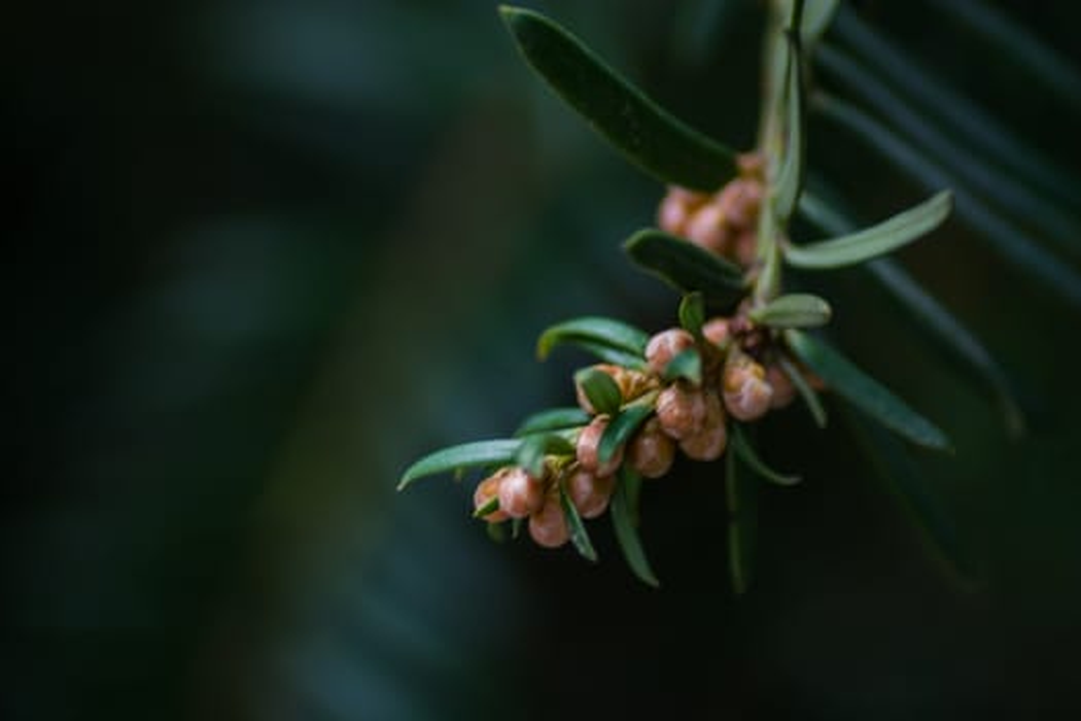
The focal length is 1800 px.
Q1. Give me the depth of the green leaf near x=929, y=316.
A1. 4.8 inches

